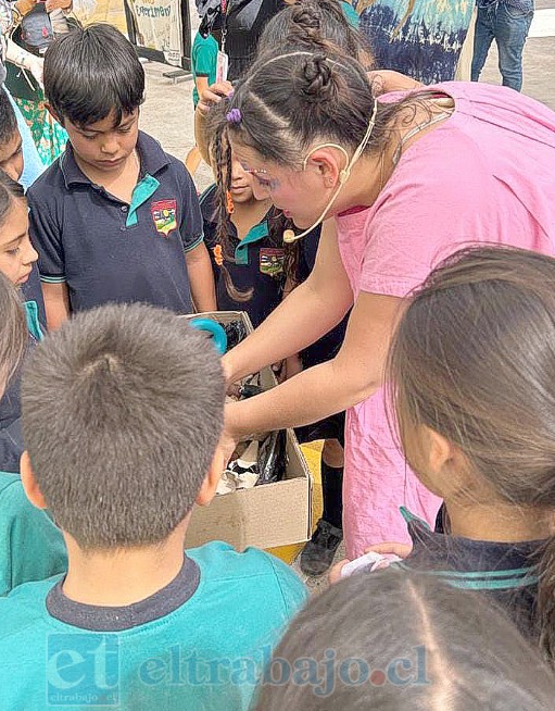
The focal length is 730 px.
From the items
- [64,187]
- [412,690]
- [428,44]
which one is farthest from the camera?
[428,44]

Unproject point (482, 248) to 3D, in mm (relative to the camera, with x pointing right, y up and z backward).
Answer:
(290, 152, -1043)

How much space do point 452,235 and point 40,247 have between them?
49.9 inches

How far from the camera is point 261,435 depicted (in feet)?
6.26

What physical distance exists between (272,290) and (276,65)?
98 centimetres

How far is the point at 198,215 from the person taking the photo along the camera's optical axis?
7.54 ft

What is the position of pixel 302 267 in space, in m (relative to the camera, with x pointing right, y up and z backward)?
(0.08, 0.28, -2.31)

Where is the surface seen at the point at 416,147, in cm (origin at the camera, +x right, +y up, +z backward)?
(26, 40, -139)

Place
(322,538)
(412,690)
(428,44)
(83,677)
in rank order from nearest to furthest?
(412,690) < (83,677) < (322,538) < (428,44)

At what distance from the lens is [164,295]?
2.21 metres

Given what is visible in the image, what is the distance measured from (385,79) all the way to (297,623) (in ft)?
5.65

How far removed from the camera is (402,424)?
104cm

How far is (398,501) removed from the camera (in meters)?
1.56

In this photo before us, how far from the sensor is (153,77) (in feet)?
24.2

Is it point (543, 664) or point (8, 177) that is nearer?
point (543, 664)

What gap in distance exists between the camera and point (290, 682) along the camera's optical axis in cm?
69

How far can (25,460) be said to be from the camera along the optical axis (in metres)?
0.98

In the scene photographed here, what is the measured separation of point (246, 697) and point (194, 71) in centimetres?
287

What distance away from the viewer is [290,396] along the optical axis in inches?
61.6

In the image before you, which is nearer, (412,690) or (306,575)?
(412,690)

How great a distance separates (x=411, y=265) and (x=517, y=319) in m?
0.44

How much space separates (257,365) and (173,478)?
0.96m

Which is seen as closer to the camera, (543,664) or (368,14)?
(543,664)
